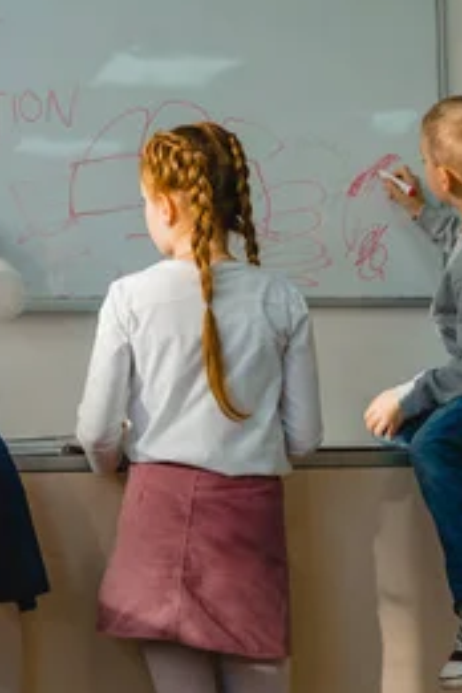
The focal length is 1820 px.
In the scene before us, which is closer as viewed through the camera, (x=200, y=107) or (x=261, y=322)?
(x=261, y=322)

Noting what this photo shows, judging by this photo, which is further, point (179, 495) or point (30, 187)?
point (30, 187)

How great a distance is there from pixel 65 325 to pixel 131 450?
898 millimetres

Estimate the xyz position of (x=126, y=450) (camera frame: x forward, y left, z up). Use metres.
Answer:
(2.70, 0.16, -0.15)

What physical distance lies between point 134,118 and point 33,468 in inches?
40.4

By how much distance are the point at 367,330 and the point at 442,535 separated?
906 millimetres

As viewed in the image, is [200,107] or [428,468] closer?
[428,468]

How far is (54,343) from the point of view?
352 centimetres

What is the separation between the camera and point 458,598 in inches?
110

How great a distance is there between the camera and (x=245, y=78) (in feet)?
11.9

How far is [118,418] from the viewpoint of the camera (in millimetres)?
2634

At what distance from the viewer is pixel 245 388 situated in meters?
2.60

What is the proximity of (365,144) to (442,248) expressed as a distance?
0.26 metres

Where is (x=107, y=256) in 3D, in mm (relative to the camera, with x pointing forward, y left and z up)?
(3534, 241, 176)

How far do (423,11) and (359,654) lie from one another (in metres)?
1.47

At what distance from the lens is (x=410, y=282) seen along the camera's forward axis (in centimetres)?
368

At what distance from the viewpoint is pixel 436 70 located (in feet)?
12.2

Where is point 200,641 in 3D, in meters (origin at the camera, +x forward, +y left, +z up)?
(2.53, 0.04, -0.41)

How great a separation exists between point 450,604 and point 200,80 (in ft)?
4.08

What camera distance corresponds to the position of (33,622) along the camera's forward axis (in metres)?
2.74

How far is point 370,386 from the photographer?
3.65 meters
